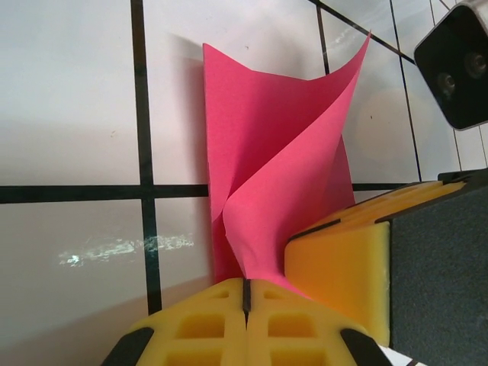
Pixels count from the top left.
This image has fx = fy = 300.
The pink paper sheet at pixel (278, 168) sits 44 mm from the gripper's fingertips.
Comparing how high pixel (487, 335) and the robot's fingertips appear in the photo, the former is lower.
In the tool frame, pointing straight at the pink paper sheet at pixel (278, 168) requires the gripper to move up.
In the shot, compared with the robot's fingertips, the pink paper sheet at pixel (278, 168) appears higher.
